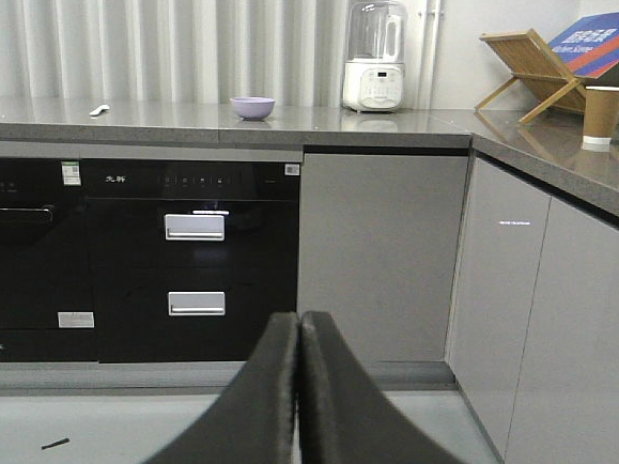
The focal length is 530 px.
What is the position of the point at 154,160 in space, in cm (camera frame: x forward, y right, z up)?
(142.9, -41.8, 19.2)

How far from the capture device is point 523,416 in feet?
3.905

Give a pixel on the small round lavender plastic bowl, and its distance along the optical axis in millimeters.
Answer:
[252, 107], 1526 millimeters

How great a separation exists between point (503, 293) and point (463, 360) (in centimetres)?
35.1

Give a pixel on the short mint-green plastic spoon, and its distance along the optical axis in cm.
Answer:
(97, 109), 160.6 cm

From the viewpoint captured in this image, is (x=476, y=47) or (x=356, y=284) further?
(x=476, y=47)

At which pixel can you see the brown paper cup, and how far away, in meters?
(604, 116), 1.280 meters

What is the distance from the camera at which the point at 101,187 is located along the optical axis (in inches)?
56.85

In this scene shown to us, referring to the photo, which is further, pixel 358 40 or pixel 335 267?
pixel 358 40

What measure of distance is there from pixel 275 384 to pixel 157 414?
1646 millimetres

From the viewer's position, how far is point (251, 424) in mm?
74

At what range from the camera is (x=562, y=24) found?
1991mm

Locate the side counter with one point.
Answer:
(559,150)

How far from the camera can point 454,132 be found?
58.21 inches

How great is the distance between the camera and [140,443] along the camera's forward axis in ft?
4.827

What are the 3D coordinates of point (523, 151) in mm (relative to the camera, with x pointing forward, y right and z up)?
(1187, 473, 179)

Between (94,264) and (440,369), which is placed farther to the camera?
(440,369)

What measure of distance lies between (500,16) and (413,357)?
127.8 centimetres

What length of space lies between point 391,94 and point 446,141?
1.448ft

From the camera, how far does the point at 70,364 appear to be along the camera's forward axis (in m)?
1.624

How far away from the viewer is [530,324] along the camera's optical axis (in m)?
1.123

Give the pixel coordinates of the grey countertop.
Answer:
(174,118)
